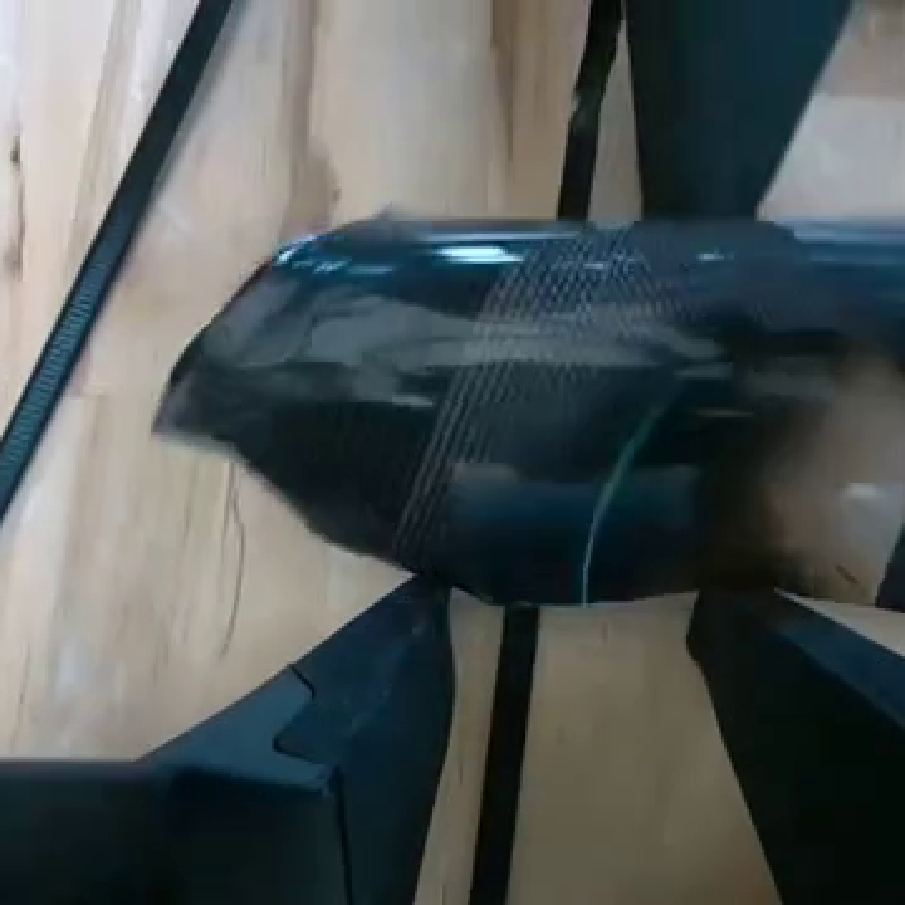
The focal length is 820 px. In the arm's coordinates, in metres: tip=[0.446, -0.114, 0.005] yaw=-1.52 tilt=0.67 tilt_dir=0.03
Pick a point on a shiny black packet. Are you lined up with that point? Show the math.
Shiny black packet: pixel (624, 428)
Where the gripper would land if it went straight down: (554, 602)
Gap right in the image ≈ 0.008 m
Gap up in the image ≈ 0.020 m
Image right, in the arm's axes = (cos(yaw), sin(yaw)) = (cos(-1.52), sin(-1.52)) = (0.051, -0.999)
Image up, in the arm's axes = (-sin(yaw), cos(yaw)) = (0.999, 0.051)
Move = gap right × image right + gap up × image up = 0.008 × (0.051, -0.999) + 0.020 × (0.999, 0.051) = (0.020, -0.007) m
Goal = tip + move = (0.446, -0.114) + (0.020, -0.007) = (0.466, -0.121) m
Length of the move = √(0.020² + (-0.007)²) = 0.021 m
Lined up (within 0.02 m)? 0.021 ≥ 0.02, so no
